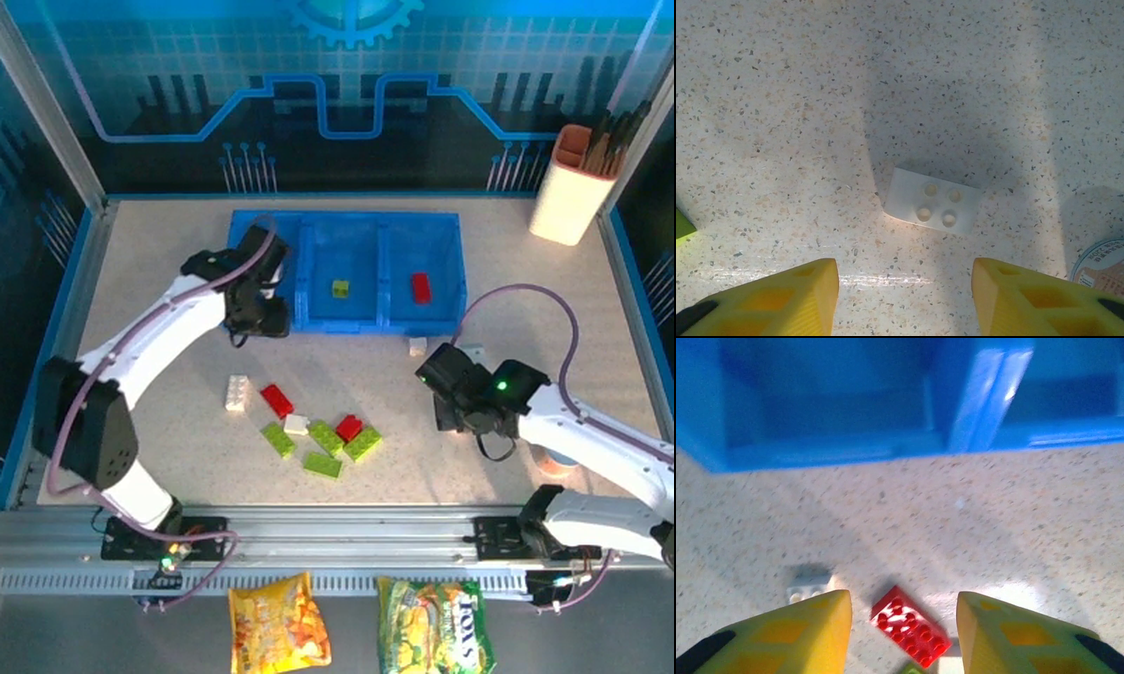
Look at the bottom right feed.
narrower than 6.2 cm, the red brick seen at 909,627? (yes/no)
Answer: yes
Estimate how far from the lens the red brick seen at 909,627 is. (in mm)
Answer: 214 mm
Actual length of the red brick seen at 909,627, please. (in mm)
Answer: 67 mm
